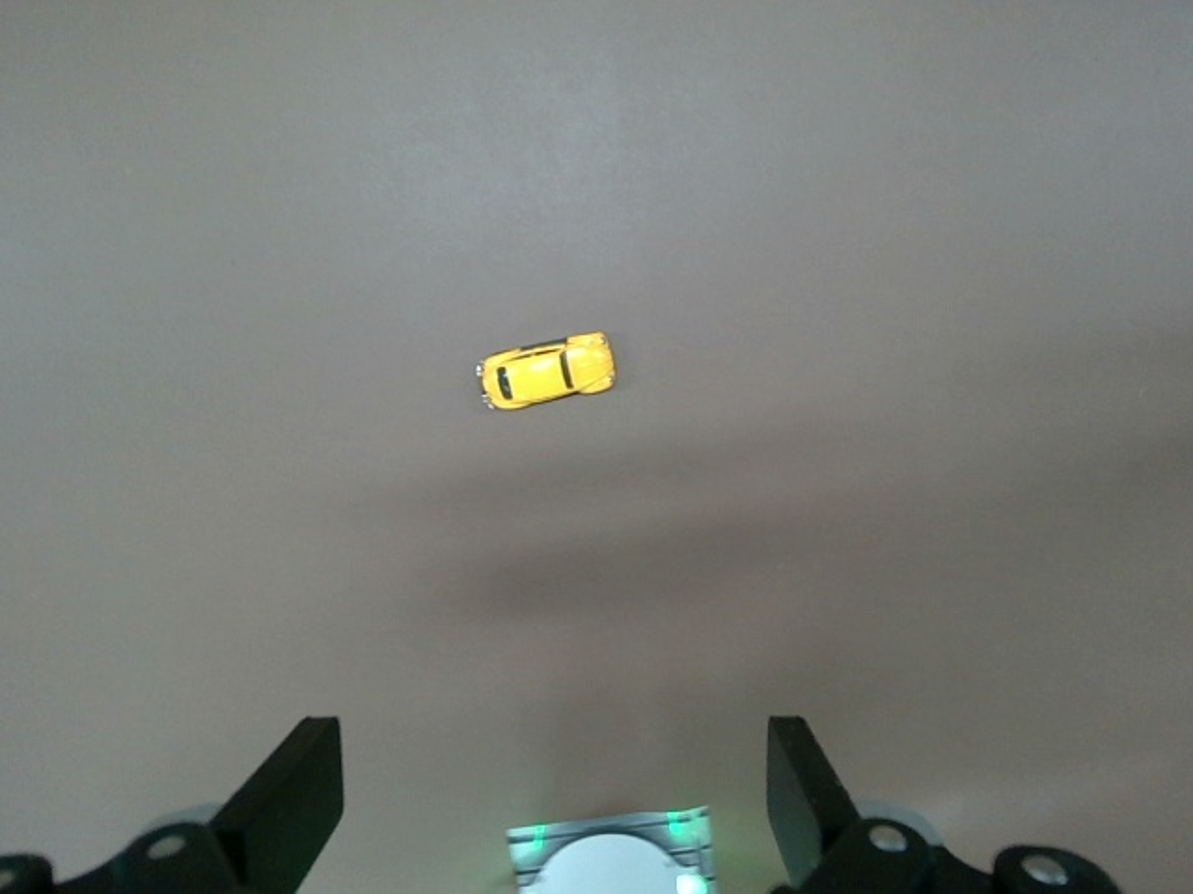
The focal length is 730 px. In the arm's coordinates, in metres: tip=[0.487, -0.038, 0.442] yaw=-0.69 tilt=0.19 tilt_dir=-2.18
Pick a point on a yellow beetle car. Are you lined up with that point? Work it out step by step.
Yellow beetle car: pixel (548, 371)
Going straight down, the gripper lands at: (580, 389)
Gap right in the image ≈ -0.024 m
Gap up in the image ≈ 0.017 m
Image right, in the arm's axes = (cos(yaw), sin(yaw)) = (cos(-0.69), sin(-0.69)) = (0.771, -0.637)
Image up, in the arm's axes = (-sin(yaw), cos(yaw)) = (0.637, 0.771)
Move = gap right · image right + gap up · image up = -0.024 · (0.771, -0.637) + 0.017 · (0.637, 0.771) = (-0.008, 0.028) m
Target = tip + move = (0.487, -0.038) + (-0.008, 0.028) = (0.479, -0.010) m
Length of the move = √((-0.008)² + 0.028²) = 0.029 m
Lined up (within 0.02 m)? 0.029 ≥ 0.02, so no
